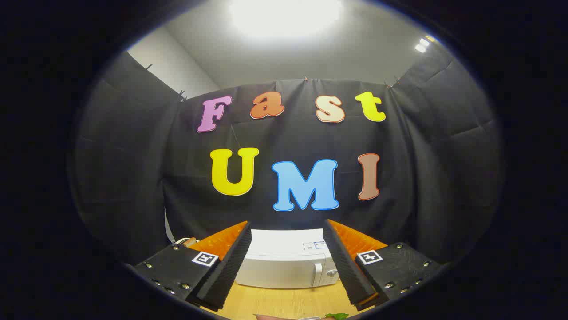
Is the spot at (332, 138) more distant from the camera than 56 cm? yep
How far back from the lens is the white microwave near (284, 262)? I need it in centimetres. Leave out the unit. 36.8
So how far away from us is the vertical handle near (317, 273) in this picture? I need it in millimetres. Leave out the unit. 346
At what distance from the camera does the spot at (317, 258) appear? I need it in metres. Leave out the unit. 0.365
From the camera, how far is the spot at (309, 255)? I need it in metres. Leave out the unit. 0.391
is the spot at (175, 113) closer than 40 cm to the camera nope
